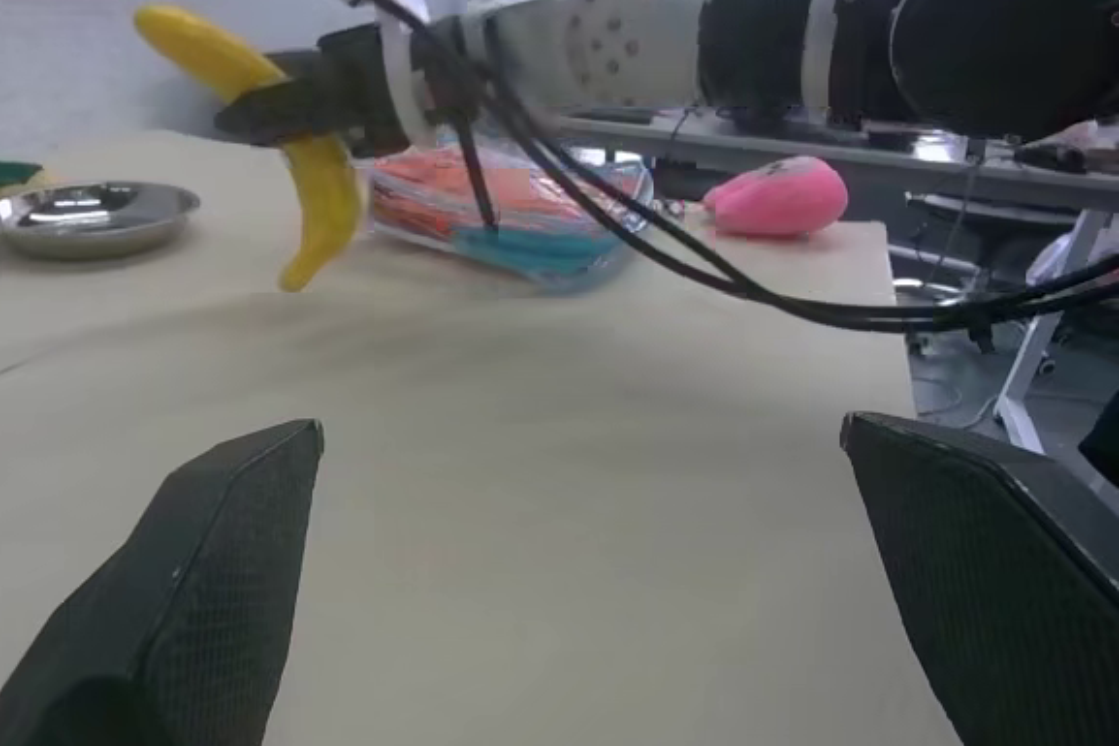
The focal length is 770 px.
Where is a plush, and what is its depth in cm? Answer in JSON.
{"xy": [784, 200], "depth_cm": 56.0}
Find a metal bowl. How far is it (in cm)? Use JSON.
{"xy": [53, 219], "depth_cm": 52.4}
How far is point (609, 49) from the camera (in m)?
0.32
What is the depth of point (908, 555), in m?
0.09
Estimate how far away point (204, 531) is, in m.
0.07
